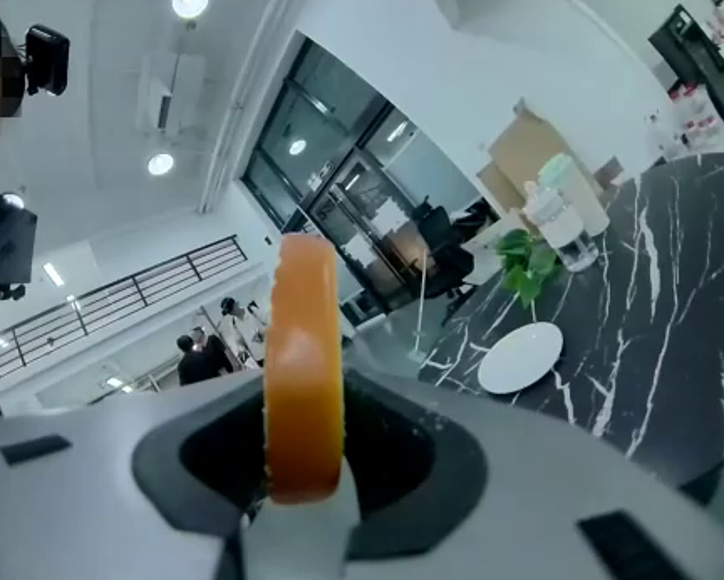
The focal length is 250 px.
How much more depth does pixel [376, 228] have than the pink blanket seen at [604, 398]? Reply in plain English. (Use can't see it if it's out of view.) can't see it
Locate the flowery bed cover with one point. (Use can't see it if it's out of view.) can't see it
